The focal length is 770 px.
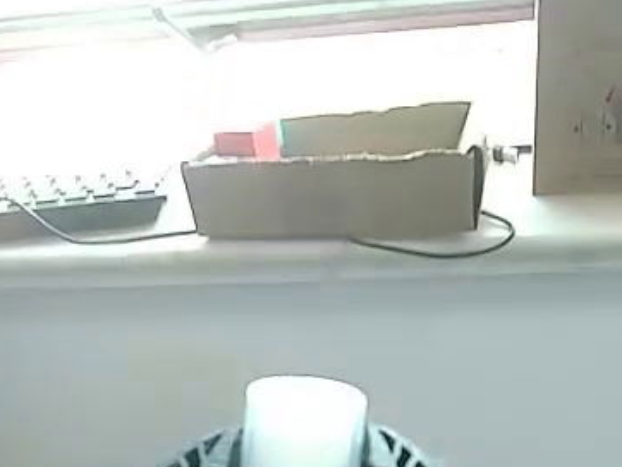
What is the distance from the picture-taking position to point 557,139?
0.57m

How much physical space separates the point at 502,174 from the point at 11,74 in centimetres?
66.3

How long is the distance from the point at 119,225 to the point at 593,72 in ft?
1.22

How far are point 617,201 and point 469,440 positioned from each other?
20.7 centimetres

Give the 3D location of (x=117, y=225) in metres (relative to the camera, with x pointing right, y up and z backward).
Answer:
(-0.153, 0.006, -0.622)

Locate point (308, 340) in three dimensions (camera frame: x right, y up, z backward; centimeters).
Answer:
(-0.2, -7.9, -56.6)

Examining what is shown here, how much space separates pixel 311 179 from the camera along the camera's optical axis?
1.762 feet

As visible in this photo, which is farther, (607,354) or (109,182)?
(109,182)

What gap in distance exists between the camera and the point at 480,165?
515 millimetres

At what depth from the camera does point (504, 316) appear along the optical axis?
533mm

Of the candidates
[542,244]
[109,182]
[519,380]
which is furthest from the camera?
[109,182]

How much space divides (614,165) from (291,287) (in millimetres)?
251

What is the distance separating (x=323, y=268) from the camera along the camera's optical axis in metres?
0.54

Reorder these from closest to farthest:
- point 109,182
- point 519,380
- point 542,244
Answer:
point 542,244 < point 519,380 < point 109,182

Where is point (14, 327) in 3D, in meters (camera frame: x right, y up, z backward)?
(-0.229, -0.073, -0.607)

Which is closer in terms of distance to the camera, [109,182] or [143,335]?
[143,335]

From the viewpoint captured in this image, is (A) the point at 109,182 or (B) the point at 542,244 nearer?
(B) the point at 542,244

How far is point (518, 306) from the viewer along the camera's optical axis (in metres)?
0.53

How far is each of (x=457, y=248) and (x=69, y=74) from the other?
653mm

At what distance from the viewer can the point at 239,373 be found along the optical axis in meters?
0.59

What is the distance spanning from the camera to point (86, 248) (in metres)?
0.59

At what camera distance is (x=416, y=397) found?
569mm

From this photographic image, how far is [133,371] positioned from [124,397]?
0.089ft
